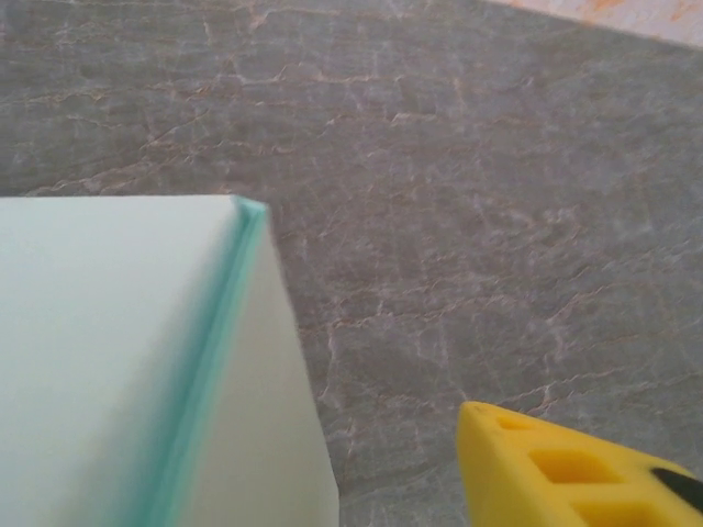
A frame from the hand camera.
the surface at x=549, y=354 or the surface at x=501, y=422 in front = surface at x=501, y=422
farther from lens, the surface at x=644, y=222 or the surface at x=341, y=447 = surface at x=644, y=222
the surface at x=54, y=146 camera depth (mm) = 276
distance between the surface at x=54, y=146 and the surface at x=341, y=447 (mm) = 261
